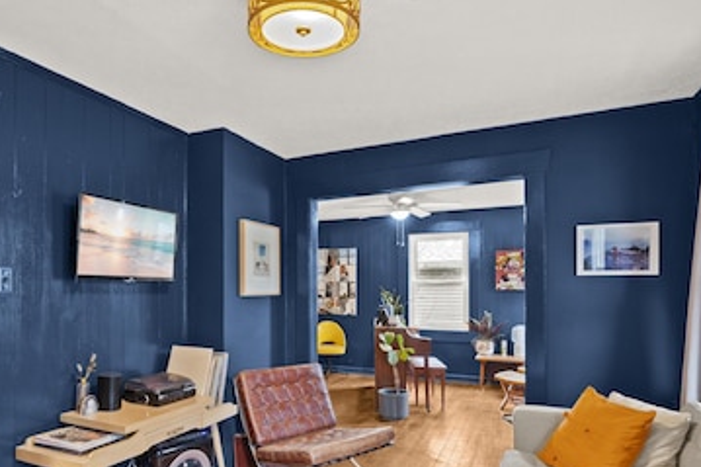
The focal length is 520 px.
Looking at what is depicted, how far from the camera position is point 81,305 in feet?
9.43

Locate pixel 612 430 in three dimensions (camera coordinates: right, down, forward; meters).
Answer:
(1.23, 0.96, 2.59)

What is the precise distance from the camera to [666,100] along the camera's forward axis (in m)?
3.67

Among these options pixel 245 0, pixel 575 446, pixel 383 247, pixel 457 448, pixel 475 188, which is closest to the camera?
pixel 245 0

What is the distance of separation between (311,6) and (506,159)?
252 cm

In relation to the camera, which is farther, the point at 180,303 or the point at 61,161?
the point at 180,303

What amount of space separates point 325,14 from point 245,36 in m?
0.78

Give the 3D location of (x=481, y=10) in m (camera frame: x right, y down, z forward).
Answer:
(0.53, -0.92, 2.46)

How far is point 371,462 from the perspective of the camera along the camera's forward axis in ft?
13.7

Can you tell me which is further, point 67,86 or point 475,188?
point 475,188

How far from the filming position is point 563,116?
3886 mm

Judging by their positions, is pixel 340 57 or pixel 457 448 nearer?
pixel 340 57

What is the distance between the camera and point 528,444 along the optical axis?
302 centimetres

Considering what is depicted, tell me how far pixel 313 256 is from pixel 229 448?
1.79 metres

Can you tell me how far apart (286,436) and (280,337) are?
46.1 inches

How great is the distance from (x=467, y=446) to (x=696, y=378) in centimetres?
216

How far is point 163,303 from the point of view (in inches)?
140

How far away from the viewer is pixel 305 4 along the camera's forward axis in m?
1.79

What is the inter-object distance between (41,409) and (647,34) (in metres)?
3.55

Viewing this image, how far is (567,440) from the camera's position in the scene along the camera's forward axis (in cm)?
276

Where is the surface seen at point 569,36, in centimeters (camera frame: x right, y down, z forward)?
(99, -89, 276)

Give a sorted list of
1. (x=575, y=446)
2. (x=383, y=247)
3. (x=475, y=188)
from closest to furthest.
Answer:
(x=575, y=446) < (x=475, y=188) < (x=383, y=247)

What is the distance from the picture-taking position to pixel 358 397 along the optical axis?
6.61m
